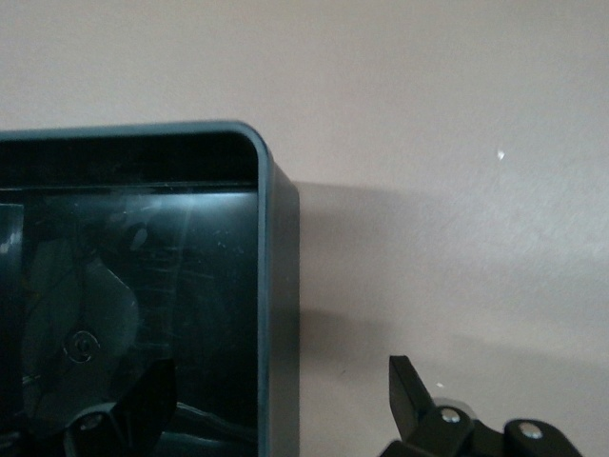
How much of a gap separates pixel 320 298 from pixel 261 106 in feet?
0.41

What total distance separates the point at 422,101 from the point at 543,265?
115 mm

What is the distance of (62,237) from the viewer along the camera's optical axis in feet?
0.80

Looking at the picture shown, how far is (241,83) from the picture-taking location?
0.752 feet

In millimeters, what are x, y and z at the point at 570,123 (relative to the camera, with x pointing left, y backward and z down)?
(-145, -200, -59)

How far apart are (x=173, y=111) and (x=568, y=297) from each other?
0.26 metres

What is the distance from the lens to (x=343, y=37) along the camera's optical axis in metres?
0.22

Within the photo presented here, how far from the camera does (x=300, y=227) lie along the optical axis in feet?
0.73

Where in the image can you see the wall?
[279, 314]

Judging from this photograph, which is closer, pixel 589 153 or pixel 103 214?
pixel 589 153

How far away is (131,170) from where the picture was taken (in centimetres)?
19.0

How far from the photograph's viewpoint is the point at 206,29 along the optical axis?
233 mm

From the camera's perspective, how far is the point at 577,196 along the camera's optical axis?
20.1 cm

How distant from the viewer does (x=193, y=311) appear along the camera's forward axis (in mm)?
227

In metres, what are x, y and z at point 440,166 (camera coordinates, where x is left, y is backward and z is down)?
(-0.077, -0.213, -0.037)

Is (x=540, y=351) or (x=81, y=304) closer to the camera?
(x=540, y=351)
